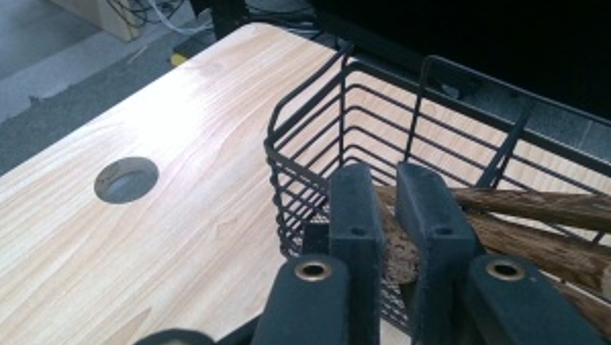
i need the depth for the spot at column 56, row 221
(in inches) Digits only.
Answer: 13.4
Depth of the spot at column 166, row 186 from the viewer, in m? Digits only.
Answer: 0.360
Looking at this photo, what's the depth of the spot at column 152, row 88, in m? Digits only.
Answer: 0.444
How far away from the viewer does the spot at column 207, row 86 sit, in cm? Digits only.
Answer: 44.6
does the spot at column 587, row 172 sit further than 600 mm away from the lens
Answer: Nope.
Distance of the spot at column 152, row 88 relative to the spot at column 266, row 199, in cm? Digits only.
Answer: 18.4
